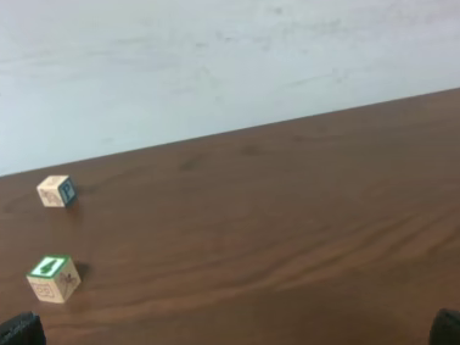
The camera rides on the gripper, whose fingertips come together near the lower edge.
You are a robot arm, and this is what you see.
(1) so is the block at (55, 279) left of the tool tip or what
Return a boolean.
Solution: True
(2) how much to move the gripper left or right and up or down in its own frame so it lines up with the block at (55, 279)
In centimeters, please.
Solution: 15.5 centimeters to the left and 13.7 centimeters down.
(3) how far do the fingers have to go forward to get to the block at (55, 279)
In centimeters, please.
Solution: 20.9 centimeters.
